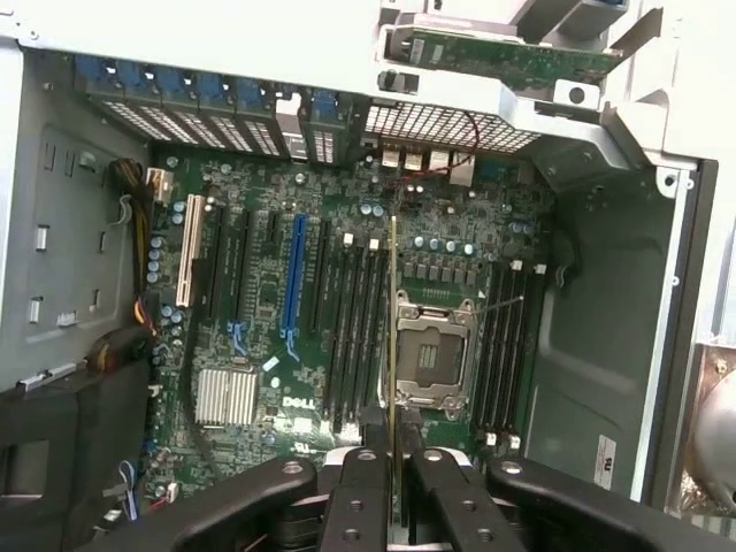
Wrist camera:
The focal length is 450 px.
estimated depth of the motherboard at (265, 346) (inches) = 14
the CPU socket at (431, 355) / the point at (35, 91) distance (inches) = 12
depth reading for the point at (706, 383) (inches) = 16
